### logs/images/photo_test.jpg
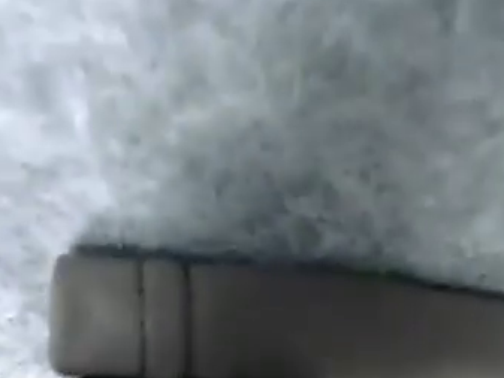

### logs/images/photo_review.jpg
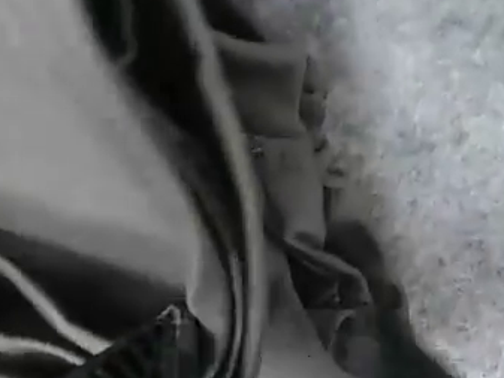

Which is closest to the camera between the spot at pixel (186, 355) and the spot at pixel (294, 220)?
spot at pixel (186, 355)
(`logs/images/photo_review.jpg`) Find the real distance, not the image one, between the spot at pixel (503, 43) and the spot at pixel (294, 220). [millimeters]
57
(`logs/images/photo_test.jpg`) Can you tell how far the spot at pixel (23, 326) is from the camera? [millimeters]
108
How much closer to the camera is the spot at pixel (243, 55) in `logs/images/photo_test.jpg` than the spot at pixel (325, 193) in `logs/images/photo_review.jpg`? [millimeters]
91
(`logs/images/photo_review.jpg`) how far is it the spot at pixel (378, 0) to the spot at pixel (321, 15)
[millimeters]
11
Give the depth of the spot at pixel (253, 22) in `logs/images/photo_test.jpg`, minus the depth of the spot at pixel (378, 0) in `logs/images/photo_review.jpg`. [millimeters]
-76
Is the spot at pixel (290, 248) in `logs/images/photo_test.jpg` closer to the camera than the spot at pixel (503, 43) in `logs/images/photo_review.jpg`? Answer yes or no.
yes
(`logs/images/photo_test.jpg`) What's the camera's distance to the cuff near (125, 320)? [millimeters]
98
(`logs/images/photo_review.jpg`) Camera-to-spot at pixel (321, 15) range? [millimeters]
142
